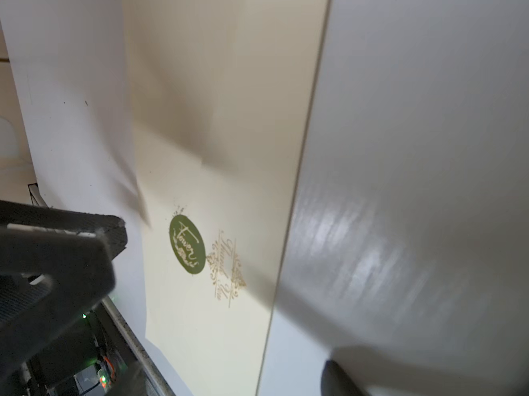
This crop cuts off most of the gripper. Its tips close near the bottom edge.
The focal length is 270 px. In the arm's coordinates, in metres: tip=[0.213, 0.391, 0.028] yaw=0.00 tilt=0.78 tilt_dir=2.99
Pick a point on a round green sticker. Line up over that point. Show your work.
Round green sticker: pixel (188, 245)
Spot straight below the gripper: (276, 339)
Error right in the image ≈ -0.059 m
Error up in the image ≈ 0.021 m
Image right, in the arm's axes = (cos(yaw), sin(yaw)) = (cos(0.00), sin(0.00)) = (1.000, 0.000)
Image up, in the arm's axes = (-sin(yaw), cos(yaw)) = (0.000, 1.000)
Move = error right × image right + error up × image up = -0.059 × (1.000, 0.000) + 0.021 × (0.000, 1.000) = (-0.059, 0.021) m
Target = tip + move = (0.213, 0.391) + (-0.059, 0.021) = (0.154, 0.412) m
Distance to move = √((-0.059)² + 0.021²) = 0.063 m
Lined up before moving (within 0.02 m)? 0.063 ≥ 0.02, so no
